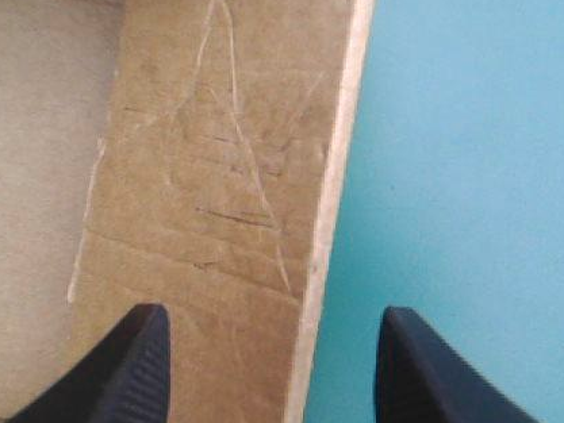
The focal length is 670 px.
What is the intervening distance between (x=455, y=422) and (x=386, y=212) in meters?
0.18

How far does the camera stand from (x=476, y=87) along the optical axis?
9.95 inches

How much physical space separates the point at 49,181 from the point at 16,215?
1.9 cm

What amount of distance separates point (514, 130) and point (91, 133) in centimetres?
16.1

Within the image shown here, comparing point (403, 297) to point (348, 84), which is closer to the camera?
point (348, 84)

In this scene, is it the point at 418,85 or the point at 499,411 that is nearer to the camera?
the point at 499,411

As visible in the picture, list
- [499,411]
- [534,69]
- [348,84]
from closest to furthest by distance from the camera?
[499,411]
[348,84]
[534,69]

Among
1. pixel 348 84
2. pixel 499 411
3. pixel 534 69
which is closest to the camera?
pixel 499 411

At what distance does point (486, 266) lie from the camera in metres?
0.26

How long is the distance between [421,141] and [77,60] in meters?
0.14

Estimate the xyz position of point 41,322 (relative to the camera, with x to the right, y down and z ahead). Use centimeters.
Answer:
(-9.4, 4.3, 26.1)

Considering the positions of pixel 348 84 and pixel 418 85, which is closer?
pixel 348 84

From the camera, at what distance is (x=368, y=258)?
259 millimetres

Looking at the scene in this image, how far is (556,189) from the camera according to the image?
0.25 m

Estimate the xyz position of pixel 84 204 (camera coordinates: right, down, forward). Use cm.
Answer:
(-7.7, -0.3, 25.9)

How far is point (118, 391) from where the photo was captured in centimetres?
8.9

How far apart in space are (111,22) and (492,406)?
214mm

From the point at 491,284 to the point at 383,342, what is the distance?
15.3 cm

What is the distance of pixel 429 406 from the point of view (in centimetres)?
9.2

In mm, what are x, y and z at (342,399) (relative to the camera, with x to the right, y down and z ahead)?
(23, 72, 261)

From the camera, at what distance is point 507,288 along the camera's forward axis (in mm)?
255

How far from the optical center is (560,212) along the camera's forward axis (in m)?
0.25

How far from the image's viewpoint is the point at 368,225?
0.26 meters
